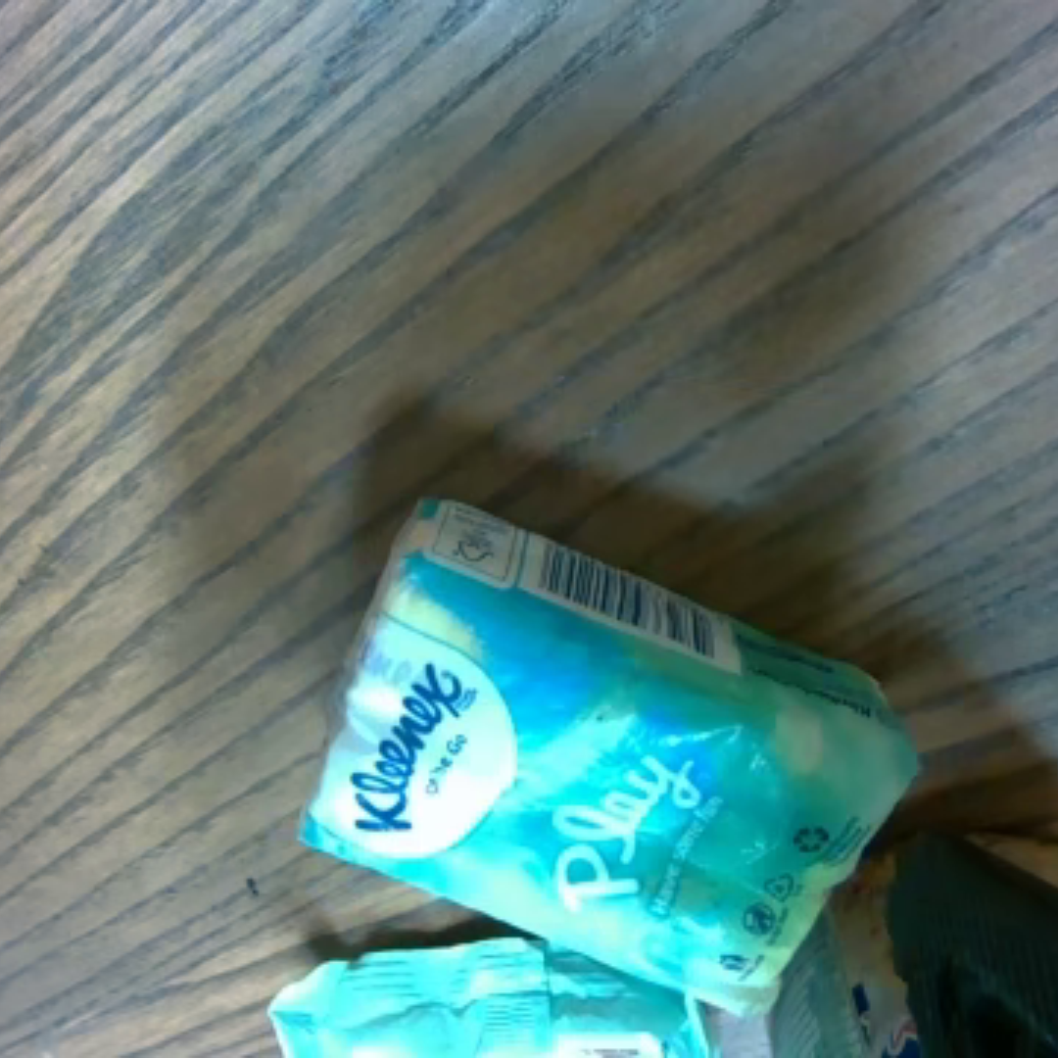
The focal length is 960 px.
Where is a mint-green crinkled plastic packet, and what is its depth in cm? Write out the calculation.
Pixel: (612, 768)
Edges: (350, 660), (854, 862)
Span in pixels = sqrt((854 - 350)**2 + (862 - 660)**2) = 543 px
Actual span ~ 7.4 cm
Depth = focal length * actual span / span in pixels = 960 * 7.4 / 543 = 13.1 cm
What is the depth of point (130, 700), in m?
0.170
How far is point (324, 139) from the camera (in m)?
0.129
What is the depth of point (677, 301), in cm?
13.0
